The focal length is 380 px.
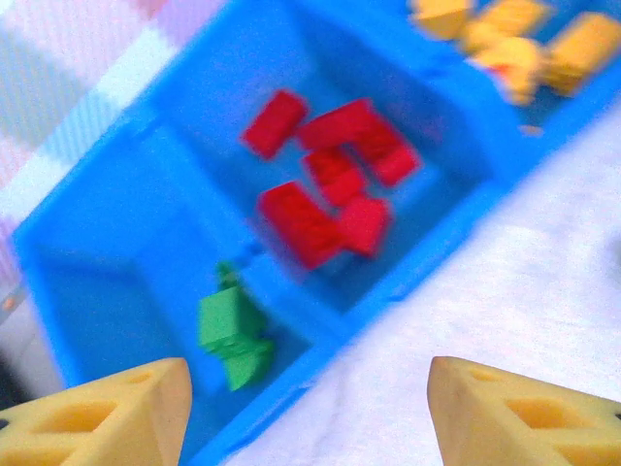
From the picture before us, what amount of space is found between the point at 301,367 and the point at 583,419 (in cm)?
20.4

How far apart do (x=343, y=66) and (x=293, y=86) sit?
0.080 m

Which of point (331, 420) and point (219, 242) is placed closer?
point (219, 242)

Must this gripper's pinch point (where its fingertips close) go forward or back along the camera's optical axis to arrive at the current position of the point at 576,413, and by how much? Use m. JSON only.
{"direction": "back", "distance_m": 0.028}

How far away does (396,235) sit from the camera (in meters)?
0.305

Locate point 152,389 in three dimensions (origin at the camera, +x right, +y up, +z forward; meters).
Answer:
(-0.029, -0.030, 0.073)

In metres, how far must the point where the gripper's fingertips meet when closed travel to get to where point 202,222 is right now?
0.169

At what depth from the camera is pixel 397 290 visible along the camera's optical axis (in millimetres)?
244

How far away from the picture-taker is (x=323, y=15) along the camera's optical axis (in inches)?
10.00

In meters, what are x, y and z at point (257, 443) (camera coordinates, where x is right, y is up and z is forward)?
(-0.038, -0.168, 0.305)

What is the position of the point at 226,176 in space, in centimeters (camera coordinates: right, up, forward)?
(-6.7, 4.9, 32.3)

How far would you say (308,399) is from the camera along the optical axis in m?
0.300

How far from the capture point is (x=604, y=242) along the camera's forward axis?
25.5 centimetres

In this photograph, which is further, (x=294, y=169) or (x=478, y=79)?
(x=294, y=169)

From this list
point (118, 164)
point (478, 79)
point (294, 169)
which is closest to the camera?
point (478, 79)

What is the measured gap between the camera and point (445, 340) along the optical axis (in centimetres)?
27.5

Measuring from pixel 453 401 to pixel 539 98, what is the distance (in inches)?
11.58

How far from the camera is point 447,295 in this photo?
28.2 centimetres

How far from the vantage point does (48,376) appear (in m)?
0.404

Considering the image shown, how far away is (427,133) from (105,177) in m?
0.257

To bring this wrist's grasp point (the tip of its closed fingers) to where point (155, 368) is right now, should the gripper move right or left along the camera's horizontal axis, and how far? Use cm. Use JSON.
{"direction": "left", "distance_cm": 3.3}

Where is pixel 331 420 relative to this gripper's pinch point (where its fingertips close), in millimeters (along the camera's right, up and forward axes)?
(19, -107, 196)

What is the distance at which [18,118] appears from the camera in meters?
0.355

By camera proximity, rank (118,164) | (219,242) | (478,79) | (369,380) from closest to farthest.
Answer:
(478,79) < (219,242) < (369,380) < (118,164)

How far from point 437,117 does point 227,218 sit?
0.464 feet

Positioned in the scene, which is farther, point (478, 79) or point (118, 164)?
point (118, 164)

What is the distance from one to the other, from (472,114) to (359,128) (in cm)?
10.3
